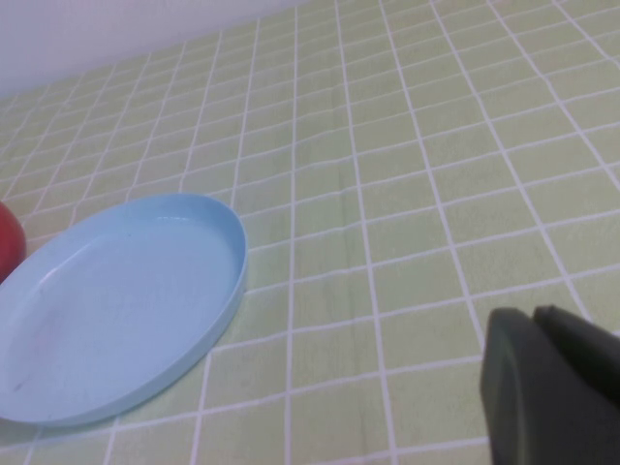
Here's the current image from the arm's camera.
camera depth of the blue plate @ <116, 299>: 390 millimeters
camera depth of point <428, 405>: 269 millimeters
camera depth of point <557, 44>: 467 millimeters
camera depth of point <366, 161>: 425 millimeters
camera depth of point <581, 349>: 97 millimeters
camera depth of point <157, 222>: 440 millimeters
